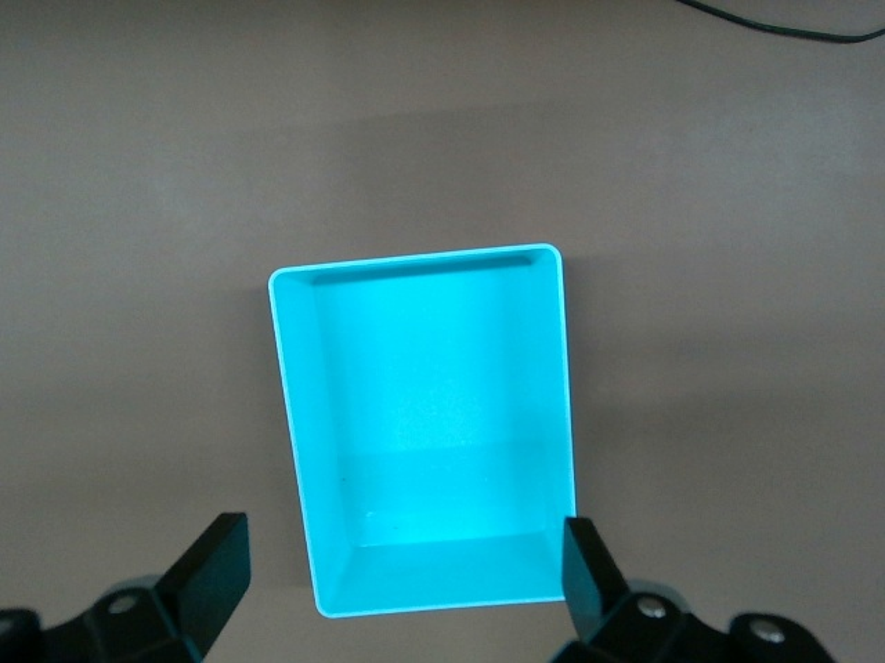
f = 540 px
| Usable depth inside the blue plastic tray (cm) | 9.4 |
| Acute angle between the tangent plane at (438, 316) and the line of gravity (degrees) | 89 |
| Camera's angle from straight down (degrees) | 8 |
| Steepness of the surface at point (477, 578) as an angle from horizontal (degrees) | 82 |
